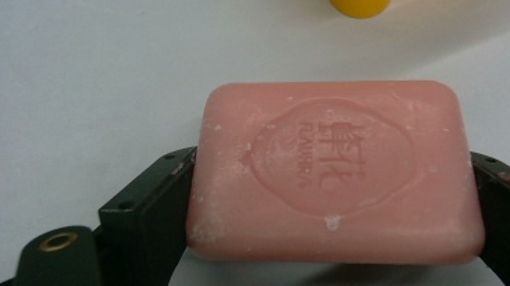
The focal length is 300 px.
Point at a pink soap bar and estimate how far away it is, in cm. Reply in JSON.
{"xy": [334, 178], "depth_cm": 7.4}
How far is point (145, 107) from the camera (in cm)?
12.3
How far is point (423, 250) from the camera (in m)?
0.068
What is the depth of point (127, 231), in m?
0.062
